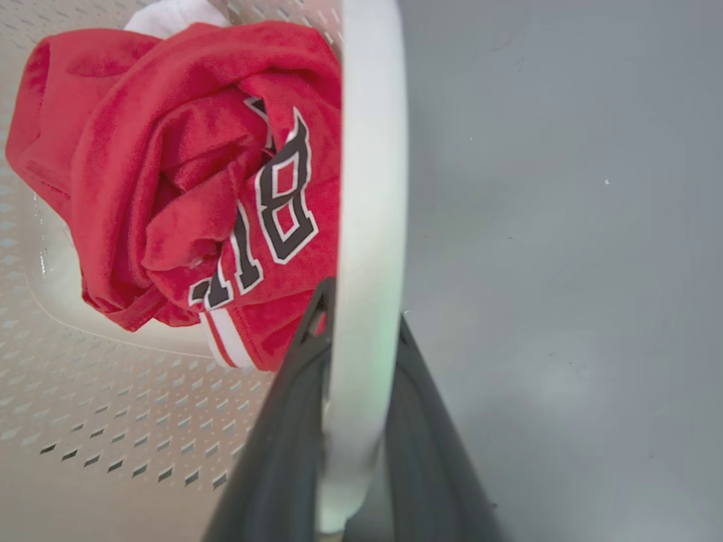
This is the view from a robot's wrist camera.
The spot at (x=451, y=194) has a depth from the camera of 0.301 metres.
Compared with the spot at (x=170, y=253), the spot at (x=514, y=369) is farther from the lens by 0.162 metres.
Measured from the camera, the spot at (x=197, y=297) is 0.181 metres away.
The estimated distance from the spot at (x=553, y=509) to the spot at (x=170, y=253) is 0.400 metres.
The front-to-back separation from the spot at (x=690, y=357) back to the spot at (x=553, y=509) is 0.052 metres.
